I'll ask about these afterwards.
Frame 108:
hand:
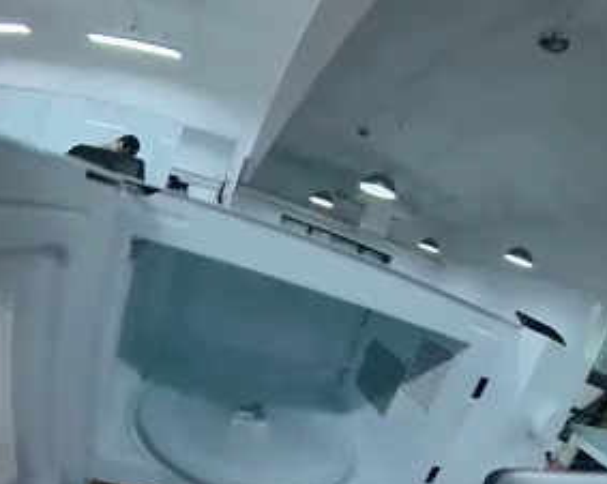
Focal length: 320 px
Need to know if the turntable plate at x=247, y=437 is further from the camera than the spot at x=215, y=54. No.
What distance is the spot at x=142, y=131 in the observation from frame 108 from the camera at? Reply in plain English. The depth is 430 centimetres.
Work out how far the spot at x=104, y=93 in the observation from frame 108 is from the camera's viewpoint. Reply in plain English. I'd estimate 408 centimetres.
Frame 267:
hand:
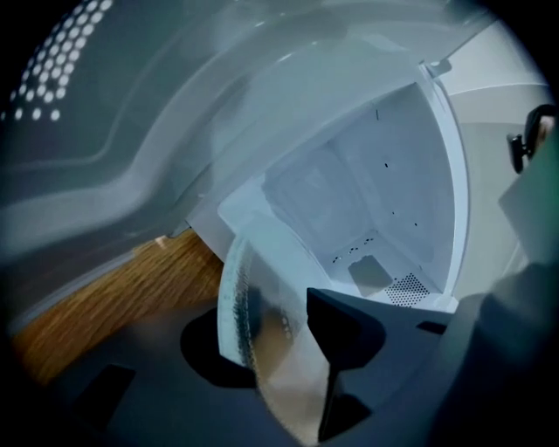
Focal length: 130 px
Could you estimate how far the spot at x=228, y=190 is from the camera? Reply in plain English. I'd say 8 centimetres.
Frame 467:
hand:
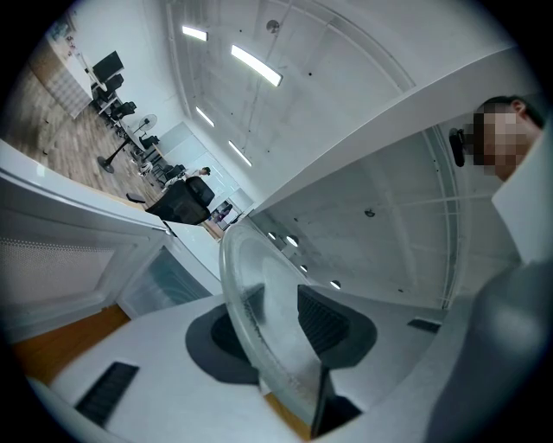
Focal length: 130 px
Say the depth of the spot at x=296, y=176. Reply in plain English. Somewhere near 169 centimetres.
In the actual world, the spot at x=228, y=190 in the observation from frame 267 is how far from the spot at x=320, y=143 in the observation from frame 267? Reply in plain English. Somewhere around 25 centimetres.
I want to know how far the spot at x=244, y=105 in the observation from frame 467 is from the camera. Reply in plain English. That's 269 centimetres.
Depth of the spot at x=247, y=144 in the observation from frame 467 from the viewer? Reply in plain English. That's 391 centimetres.
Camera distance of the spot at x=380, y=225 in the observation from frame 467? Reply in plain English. Maybe 250 centimetres.
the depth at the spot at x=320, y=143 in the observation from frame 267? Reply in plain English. The camera is 25 centimetres from the spot at x=320, y=143 in the observation from frame 267.
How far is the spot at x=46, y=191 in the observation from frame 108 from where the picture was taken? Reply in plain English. Somewhere near 12 centimetres.
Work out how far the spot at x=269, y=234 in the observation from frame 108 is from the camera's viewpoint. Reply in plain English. The depth is 21 centimetres.
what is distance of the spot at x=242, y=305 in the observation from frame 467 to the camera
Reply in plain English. Maybe 6 centimetres.
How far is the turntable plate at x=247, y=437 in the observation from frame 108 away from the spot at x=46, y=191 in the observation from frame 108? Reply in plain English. Looks like 29 centimetres.
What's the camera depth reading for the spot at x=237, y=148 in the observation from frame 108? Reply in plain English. Approximately 484 centimetres.
